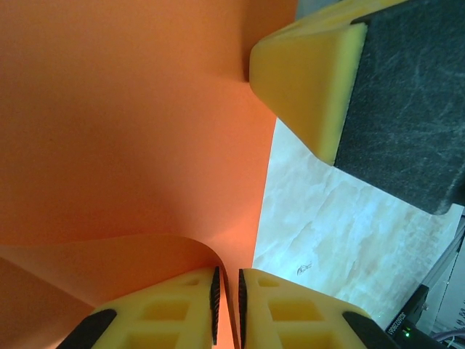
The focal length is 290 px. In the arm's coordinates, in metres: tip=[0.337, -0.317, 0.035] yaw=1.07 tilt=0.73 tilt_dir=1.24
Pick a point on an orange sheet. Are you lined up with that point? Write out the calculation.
Orange sheet: pixel (136, 131)
Where the gripper would land if it went straight down: (198, 256)
Offset right in the picture ≈ -0.020 m
Offset up in the picture ≈ 0.048 m
Picture right, in the arm's axes = (cos(yaw), sin(yaw)) = (cos(1.07), sin(1.07)) = (0.480, 0.877)
Picture up, in the arm's axes = (-sin(yaw), cos(yaw)) = (-0.877, 0.480)
Move = offset right × picture right + offset up × picture up = -0.020 × (0.480, 0.877) + 0.048 × (-0.877, 0.480) = (-0.052, 0.005) m
New position = tip + move = (0.337, -0.317) + (-0.052, 0.005) = (0.285, -0.312) m
Length of the move = √((-0.052)² + 0.005²) = 0.052 m
Lined up (within 0.02 m)? 0.052 ≥ 0.02, so no
